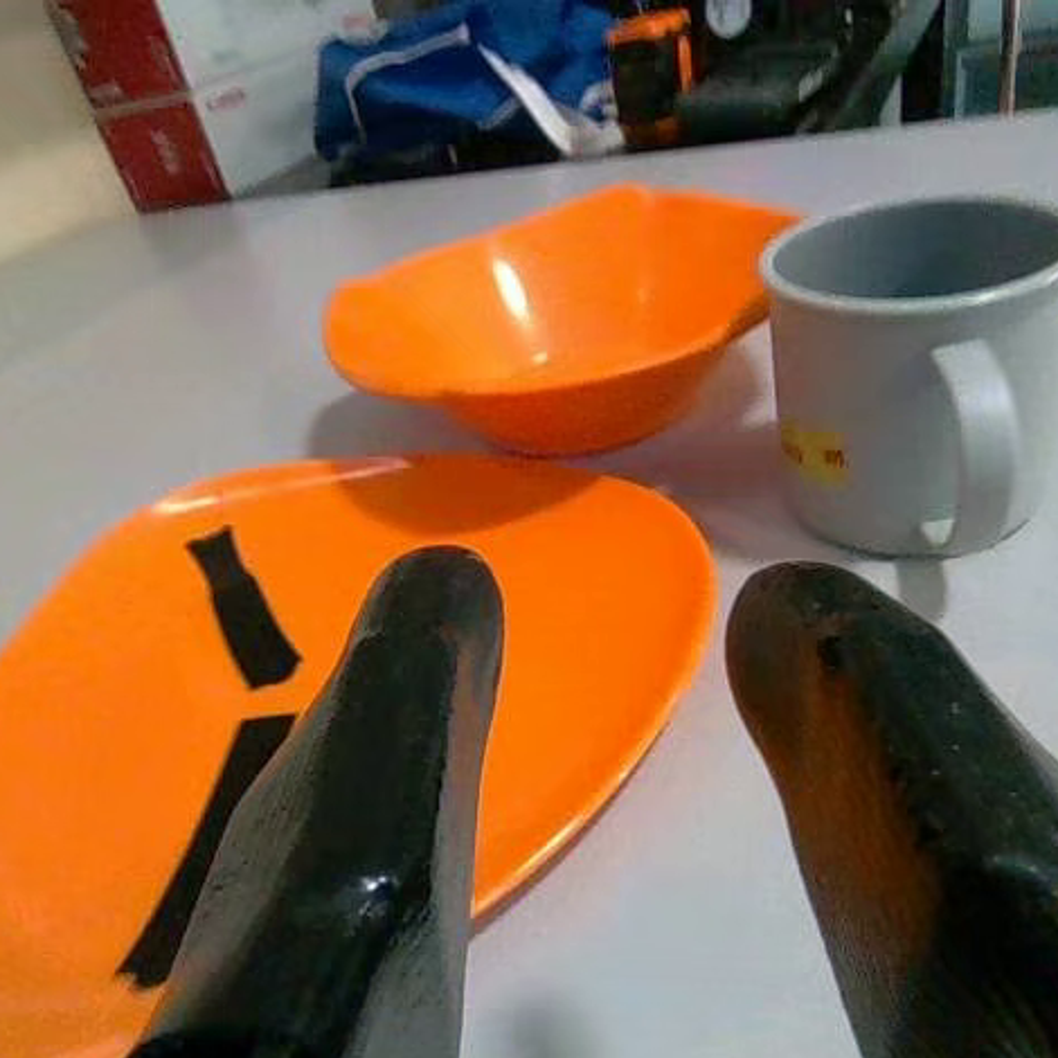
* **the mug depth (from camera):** 8.8 inches
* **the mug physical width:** 2.8 inches
